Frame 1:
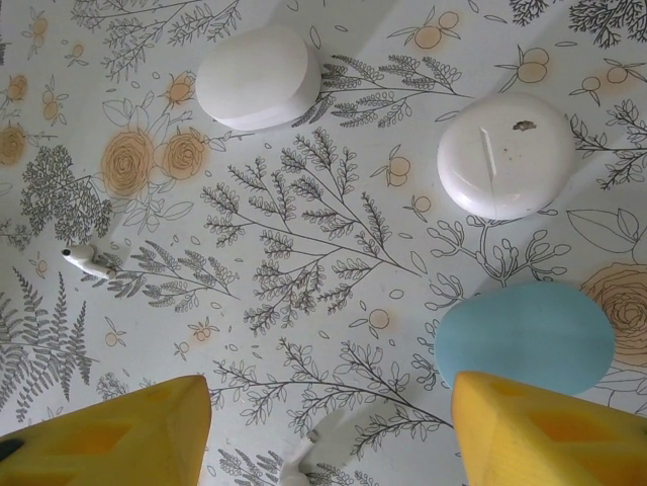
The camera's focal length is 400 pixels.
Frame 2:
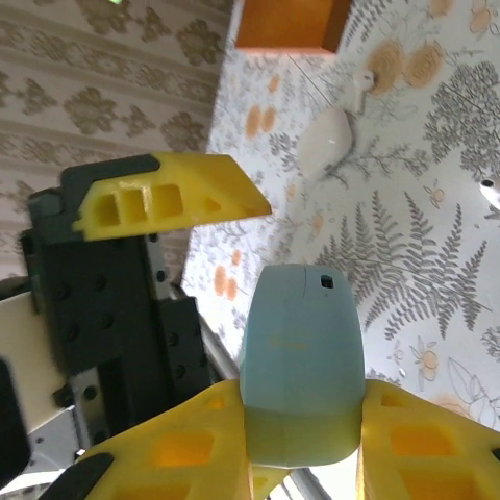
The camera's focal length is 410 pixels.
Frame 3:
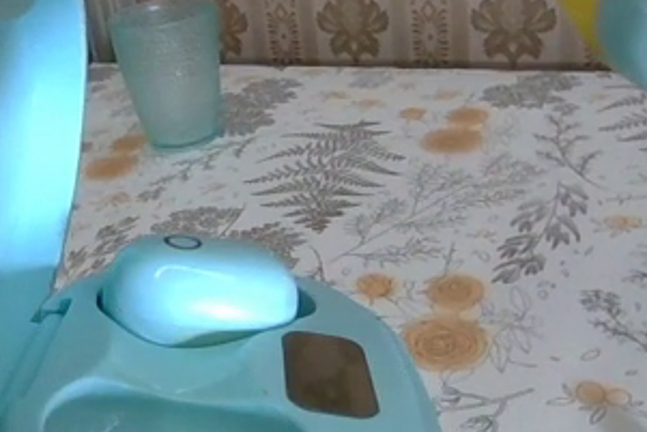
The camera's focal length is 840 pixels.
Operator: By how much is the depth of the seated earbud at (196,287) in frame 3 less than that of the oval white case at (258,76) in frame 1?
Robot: 9.3 cm
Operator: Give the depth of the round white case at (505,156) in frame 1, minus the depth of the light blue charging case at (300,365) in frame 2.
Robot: 6.4 cm
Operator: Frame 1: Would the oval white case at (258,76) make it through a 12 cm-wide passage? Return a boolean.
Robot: true
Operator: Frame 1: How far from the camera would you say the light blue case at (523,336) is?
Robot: 13.6 cm
